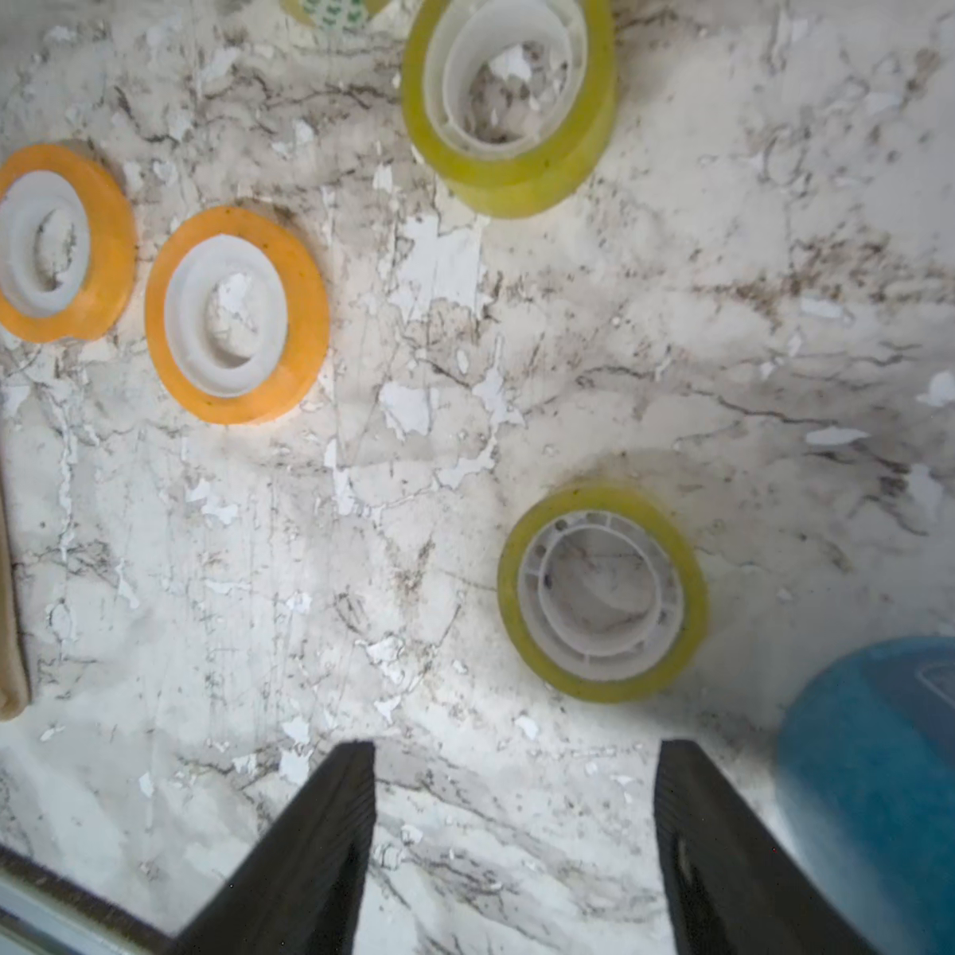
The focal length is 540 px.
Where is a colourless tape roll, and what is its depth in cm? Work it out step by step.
Location: (598, 582)
Edge pixels: (526, 660), (675, 529)
Apparent size = √((675 − 526)² + (660 − 529)²) = 198 px
Actual size ≈ 4.4 cm
Distance = focal length × actual size ÷ apparent size = 540 × 4.4 ÷ 198 = 12.0 cm
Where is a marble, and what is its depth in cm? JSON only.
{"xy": [879, 313], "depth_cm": 11.4}
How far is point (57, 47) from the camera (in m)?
0.160
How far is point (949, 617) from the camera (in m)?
0.116
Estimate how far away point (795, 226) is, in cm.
11.6
